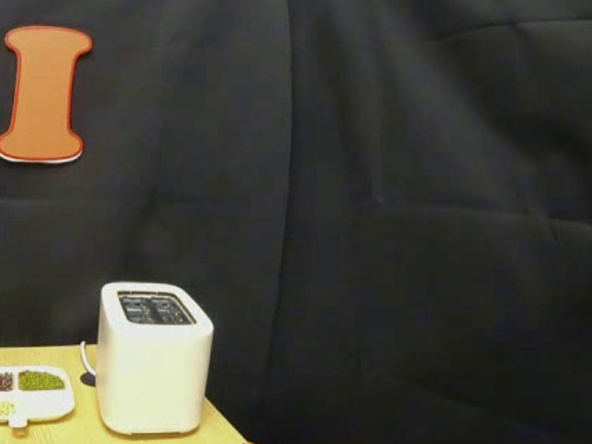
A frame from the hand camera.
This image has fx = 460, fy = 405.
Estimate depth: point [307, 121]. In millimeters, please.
Roughly 1028 mm.

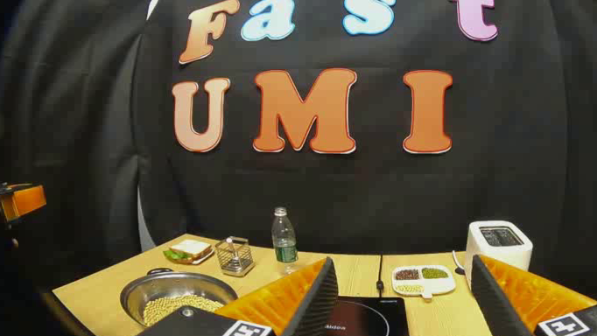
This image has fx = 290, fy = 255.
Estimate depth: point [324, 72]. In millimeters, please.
Roughly 943 mm.

